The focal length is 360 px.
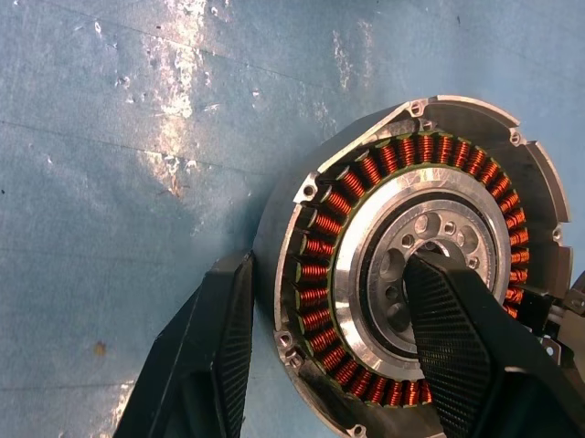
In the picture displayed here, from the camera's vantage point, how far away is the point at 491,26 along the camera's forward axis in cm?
17.5

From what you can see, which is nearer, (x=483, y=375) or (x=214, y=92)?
(x=483, y=375)

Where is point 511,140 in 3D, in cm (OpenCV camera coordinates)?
(6.6, -2.3, 10.6)

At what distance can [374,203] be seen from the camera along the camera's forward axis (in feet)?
0.315

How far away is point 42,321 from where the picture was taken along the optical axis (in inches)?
3.92

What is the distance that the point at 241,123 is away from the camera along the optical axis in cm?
12.1

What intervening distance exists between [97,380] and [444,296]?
10.0 cm

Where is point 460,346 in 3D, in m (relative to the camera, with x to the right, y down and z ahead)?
(0.034, 0.025, 0.070)

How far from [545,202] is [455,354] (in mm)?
71

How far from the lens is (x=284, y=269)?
3.86 inches

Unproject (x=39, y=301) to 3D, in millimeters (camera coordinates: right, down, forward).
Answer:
(-69, 23, 99)

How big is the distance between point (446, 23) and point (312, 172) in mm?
126

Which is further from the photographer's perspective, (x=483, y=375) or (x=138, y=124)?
(x=138, y=124)

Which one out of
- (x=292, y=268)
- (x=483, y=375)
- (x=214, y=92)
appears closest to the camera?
(x=483, y=375)

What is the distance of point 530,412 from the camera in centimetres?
5.8

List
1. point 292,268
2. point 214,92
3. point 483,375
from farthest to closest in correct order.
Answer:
point 214,92
point 292,268
point 483,375

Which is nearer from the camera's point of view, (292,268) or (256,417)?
(292,268)

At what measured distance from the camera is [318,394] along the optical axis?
0.096m

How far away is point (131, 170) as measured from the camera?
108 millimetres

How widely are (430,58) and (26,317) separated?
0.178 m

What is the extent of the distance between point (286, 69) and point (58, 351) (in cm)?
11.5

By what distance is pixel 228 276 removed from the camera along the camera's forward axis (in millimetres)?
80

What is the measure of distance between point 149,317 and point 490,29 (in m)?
0.199
